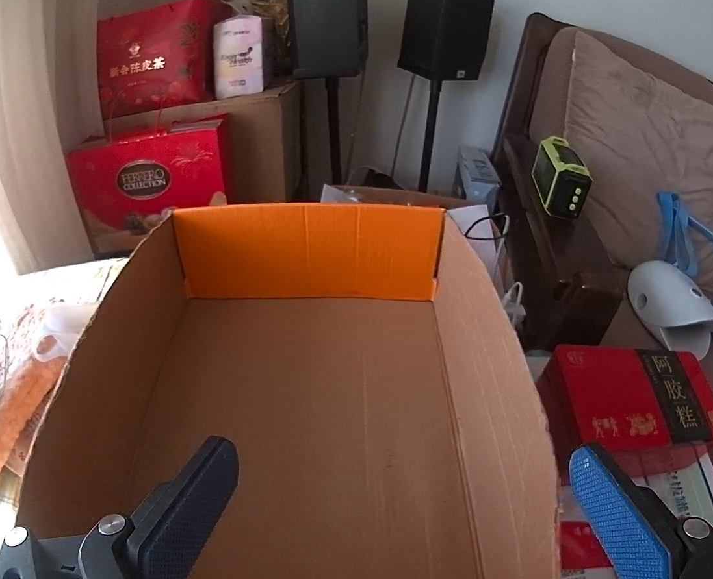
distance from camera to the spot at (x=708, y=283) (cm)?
61.0 cm

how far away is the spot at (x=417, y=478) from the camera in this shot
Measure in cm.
23.2 cm

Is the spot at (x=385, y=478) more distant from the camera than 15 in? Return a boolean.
false

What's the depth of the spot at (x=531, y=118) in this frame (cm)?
87.8 cm

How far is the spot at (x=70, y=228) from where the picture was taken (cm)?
55.6 cm

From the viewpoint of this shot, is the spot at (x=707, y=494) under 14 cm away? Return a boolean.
false

